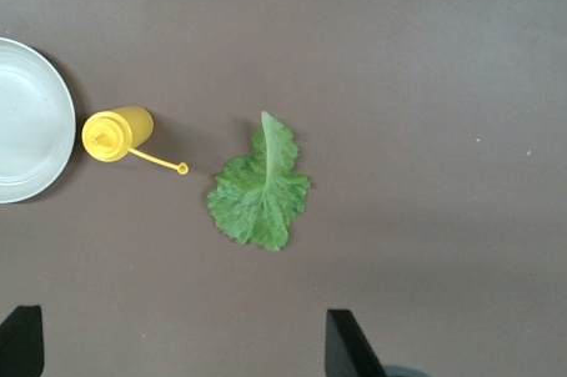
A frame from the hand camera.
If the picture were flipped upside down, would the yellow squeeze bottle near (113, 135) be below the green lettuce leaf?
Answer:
yes
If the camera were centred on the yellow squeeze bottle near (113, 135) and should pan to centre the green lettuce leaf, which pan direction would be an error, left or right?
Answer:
left
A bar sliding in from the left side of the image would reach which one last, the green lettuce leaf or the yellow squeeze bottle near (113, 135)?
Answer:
the green lettuce leaf
